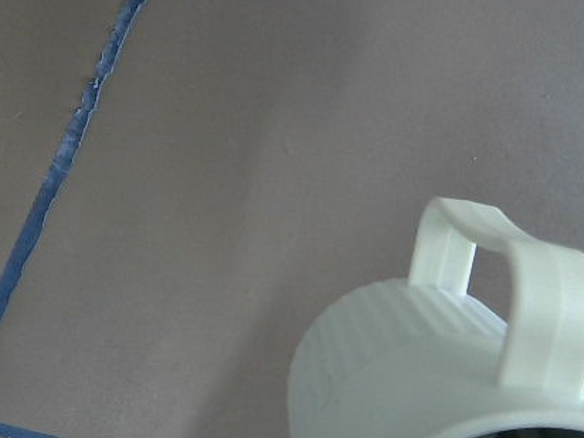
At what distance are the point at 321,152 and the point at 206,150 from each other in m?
0.07

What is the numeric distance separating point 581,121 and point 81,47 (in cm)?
29.1

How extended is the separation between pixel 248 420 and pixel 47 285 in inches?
6.36

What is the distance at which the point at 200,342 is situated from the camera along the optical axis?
40.5 cm

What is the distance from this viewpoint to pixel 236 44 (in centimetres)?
33.3

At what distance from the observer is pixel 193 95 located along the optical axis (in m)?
0.34

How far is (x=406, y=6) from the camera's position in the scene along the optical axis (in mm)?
345

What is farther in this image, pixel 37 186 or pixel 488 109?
pixel 488 109

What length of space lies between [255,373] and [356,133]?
16.7cm

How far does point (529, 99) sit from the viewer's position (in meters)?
0.39

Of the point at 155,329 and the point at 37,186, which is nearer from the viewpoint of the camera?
the point at 37,186

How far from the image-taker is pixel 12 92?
31.7cm

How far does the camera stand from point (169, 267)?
1.242 ft

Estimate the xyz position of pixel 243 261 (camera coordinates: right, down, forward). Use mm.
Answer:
(-29, 25, 388)

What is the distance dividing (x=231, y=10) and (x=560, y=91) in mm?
200

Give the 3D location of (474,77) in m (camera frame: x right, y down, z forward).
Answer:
(0.102, -0.080, 0.372)

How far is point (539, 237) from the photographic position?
430mm

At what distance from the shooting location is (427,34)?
35.5 cm

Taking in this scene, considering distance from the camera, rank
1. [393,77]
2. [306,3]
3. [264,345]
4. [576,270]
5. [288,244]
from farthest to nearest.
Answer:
[264,345] > [288,244] > [393,77] > [306,3] > [576,270]

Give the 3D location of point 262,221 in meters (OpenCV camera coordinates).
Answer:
(-0.017, 0.002, 0.380)

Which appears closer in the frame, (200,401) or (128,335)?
(128,335)

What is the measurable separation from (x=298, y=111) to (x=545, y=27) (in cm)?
14.6

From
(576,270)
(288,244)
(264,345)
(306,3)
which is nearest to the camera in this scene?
(576,270)
